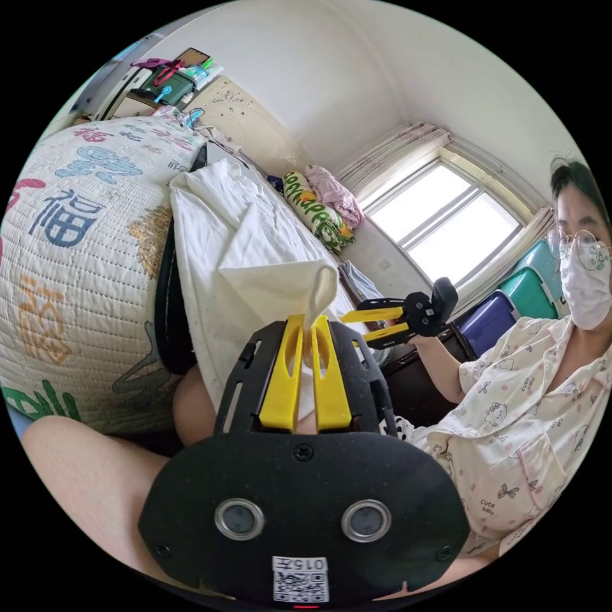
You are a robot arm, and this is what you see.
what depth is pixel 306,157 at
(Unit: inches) ~77.8 inches
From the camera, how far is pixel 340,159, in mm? ~2164 millimeters
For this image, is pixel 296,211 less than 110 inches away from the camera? yes
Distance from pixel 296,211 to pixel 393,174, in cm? ~149.4 centimeters
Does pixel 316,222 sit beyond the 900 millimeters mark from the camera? yes
